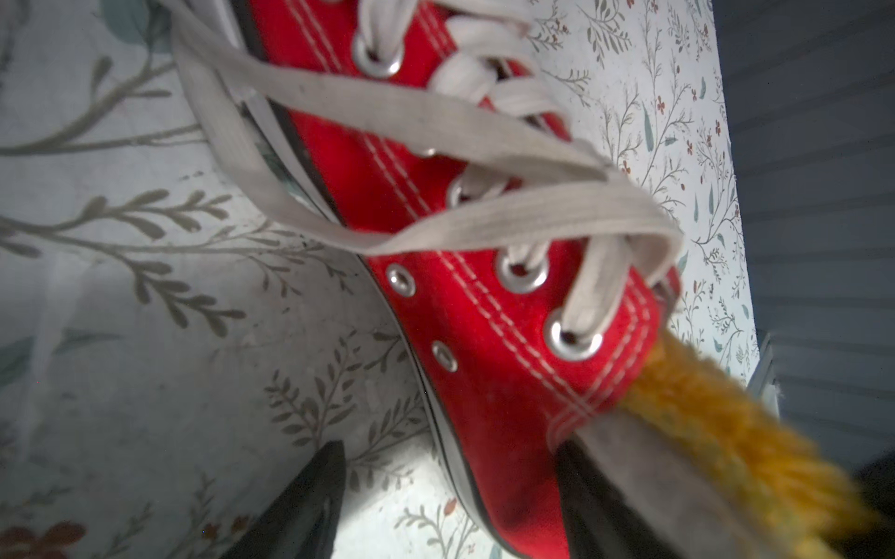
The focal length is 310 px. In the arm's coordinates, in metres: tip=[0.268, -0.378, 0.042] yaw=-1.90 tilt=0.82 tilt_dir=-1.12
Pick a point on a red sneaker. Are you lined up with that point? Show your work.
Red sneaker: pixel (433, 74)
Where the gripper would land if it went straight down: (405, 430)
Offset right in the image ≈ -0.025 m (measured parallel to the ground, though from here the point appears right of the landing spot)
Offset up in the image ≈ 0.086 m
Image right, in the arm's axes = (cos(yaw), sin(yaw)) = (cos(-1.90), sin(-1.90)) = (-0.323, -0.946)
Image up, in the arm's axes = (-sin(yaw), cos(yaw)) = (0.946, -0.323)
Move = offset right · image right + offset up · image up = -0.025 · (-0.323, -0.946) + 0.086 · (0.946, -0.323) = (0.089, -0.004) m
New position = tip + move = (0.268, -0.378) + (0.089, -0.004) = (0.357, -0.382) m
Length of the move = √(0.089² + (-0.004)²) = 0.089 m
Lined up (within 0.02 m)? 0.089 ≥ 0.02, so no
